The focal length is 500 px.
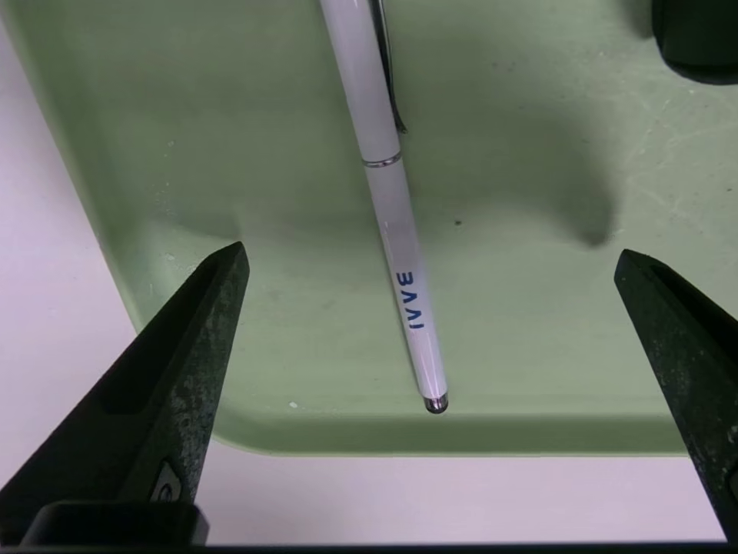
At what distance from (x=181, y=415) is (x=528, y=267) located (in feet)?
0.32

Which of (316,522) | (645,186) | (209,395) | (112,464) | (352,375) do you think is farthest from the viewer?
(316,522)

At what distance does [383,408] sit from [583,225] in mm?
92

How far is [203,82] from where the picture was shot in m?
0.11

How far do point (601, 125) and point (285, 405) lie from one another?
0.13m

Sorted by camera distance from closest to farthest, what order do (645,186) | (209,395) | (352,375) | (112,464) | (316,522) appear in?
(112,464), (209,395), (645,186), (352,375), (316,522)

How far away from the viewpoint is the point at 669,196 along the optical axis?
0.401 ft

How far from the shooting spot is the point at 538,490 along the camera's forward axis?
205 mm

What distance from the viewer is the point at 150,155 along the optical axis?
0.401 ft

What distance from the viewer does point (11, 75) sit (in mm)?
114

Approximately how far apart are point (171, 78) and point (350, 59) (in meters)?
0.04

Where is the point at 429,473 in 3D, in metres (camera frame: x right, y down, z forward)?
(0.025, 0.080, 0.200)

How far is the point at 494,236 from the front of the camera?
0.13 metres

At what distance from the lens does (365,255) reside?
0.448ft

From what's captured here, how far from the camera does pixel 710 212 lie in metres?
0.12

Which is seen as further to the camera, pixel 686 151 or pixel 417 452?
pixel 417 452

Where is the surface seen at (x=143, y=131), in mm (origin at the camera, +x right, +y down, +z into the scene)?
(-53, -34, 119)

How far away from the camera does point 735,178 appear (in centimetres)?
11.9

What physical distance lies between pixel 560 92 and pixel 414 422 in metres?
0.12

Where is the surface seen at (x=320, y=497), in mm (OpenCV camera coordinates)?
(-21, 95, 213)

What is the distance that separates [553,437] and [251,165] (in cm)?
13.9

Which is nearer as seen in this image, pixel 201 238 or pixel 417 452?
pixel 201 238

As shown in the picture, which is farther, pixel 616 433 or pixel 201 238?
pixel 616 433
